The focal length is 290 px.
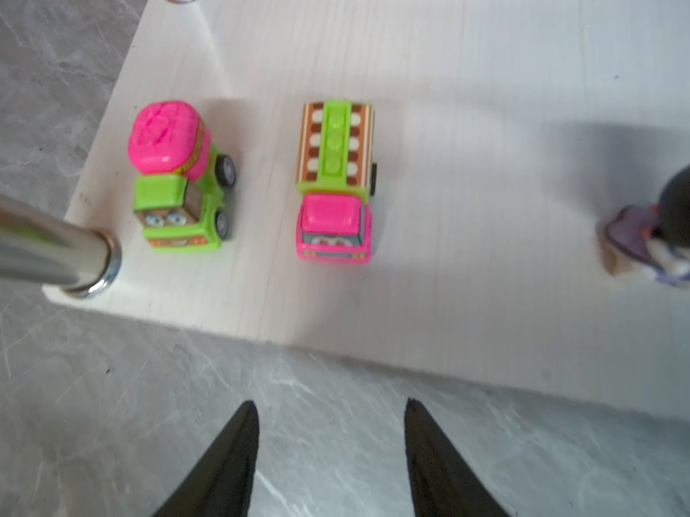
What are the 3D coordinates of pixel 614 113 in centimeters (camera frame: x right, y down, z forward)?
(11.8, -5.9, 13.2)

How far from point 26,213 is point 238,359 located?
0.119 metres

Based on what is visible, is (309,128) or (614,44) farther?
(614,44)

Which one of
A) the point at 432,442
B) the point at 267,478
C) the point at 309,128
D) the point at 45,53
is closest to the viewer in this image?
the point at 432,442

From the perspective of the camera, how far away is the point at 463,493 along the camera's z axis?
0.205 ft

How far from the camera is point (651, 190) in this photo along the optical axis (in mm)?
124

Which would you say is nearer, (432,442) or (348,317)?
(432,442)

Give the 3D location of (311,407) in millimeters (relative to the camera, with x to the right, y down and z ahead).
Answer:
(-20, 81, 171)

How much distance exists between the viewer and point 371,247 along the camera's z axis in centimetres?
12.3

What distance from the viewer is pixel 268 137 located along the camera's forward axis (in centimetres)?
13.7

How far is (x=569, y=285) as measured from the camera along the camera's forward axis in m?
0.117

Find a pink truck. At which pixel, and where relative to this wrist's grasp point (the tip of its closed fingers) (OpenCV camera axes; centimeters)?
(335, 183), offset (0.1, -7.1, -0.4)

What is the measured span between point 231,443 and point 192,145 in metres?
0.091

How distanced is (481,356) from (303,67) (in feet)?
0.485

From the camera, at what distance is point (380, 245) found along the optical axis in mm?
123

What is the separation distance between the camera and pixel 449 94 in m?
0.138

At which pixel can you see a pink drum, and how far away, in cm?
[165, 138], 9.9 cm

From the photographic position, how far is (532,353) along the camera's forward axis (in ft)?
0.367

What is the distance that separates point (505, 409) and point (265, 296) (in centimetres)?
14.6
